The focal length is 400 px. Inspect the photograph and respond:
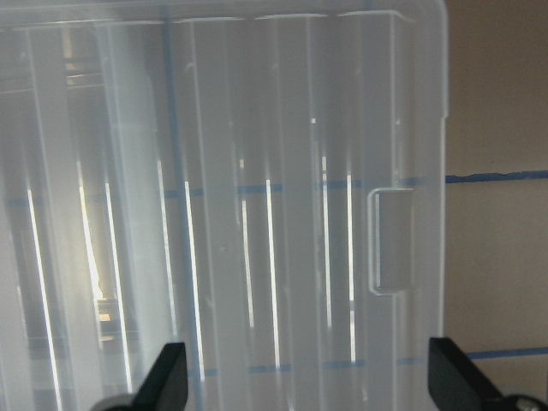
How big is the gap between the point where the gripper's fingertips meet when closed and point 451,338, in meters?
0.446

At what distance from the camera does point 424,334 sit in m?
0.527

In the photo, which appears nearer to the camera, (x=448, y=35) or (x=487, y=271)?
(x=448, y=35)

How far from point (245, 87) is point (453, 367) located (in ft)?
1.347

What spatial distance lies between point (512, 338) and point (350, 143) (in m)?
0.342

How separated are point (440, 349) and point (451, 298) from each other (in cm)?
42.9

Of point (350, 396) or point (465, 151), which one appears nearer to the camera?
point (465, 151)

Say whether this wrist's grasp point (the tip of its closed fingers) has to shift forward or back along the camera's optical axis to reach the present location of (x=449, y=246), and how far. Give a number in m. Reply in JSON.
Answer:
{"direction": "forward", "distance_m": 0.350}

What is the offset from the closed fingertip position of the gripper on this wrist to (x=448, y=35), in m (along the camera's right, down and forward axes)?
(0.193, -0.259, 0.311)

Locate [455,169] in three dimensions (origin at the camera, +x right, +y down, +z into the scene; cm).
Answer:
(22.4, -4.4, 49.5)

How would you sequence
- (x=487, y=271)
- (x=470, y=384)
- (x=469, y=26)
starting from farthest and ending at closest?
(x=487, y=271)
(x=469, y=26)
(x=470, y=384)

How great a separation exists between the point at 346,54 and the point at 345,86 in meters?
0.037

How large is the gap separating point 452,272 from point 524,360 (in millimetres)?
165

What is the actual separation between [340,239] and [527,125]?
0.884 feet

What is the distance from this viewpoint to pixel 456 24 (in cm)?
46.9

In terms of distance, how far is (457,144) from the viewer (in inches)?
19.32

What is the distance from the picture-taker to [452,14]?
468 millimetres

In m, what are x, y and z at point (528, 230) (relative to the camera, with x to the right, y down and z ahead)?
(0.324, 0.032, 0.509)

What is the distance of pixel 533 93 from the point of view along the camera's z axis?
48.3 cm

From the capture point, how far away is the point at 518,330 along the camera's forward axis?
52.9cm

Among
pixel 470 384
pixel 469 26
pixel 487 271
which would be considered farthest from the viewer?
pixel 487 271

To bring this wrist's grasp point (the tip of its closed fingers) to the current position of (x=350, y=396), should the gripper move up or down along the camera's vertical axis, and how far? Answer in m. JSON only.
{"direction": "down", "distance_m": 0.201}

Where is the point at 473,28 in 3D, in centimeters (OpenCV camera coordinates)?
(23.5, -21.0, 47.1)

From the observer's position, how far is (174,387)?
0.425 ft

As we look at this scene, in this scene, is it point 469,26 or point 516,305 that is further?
point 516,305

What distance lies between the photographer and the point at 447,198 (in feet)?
1.643

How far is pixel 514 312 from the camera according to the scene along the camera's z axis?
525mm
